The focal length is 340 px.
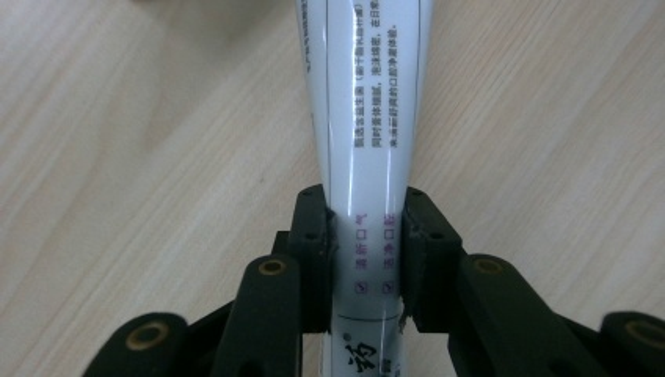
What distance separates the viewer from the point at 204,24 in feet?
0.47

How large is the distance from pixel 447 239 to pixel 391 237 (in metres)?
0.01

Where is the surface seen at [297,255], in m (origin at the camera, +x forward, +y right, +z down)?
(0.073, -0.008, 0.014)

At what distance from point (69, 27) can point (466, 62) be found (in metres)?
0.17

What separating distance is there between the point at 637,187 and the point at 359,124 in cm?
12.8

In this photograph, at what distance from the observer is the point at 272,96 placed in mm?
141

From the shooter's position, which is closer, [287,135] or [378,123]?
[378,123]

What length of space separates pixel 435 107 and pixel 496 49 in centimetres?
3.5

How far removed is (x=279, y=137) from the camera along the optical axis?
5.52 inches

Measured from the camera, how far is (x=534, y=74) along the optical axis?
139 mm

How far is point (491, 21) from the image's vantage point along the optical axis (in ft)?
0.46

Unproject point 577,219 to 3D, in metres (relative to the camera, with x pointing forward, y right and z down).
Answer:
(0.134, 0.097, 0.012)

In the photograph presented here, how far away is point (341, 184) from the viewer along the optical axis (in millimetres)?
82

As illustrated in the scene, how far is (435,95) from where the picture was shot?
0.14 m

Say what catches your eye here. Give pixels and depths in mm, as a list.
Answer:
- white toothpaste tube (364, 118): 79 mm

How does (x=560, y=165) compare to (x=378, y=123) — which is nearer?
(x=378, y=123)

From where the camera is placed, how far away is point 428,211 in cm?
8.5
